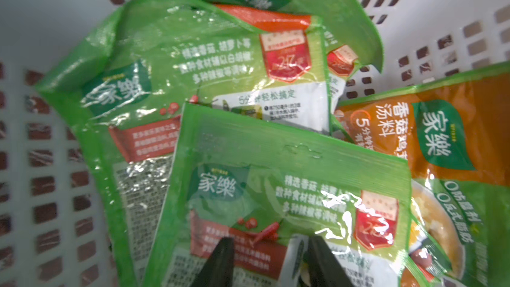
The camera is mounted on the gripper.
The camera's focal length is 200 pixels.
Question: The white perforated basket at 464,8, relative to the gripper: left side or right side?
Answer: right

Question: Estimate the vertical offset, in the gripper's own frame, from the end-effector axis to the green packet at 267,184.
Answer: 2.4 centimetres up.

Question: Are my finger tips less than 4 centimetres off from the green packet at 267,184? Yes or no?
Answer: Yes.

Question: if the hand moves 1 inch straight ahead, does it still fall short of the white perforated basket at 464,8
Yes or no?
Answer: Yes.

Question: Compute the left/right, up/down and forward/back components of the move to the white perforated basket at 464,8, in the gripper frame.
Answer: 10.9 centimetres right, 9.4 centimetres up and 6.8 centimetres forward.

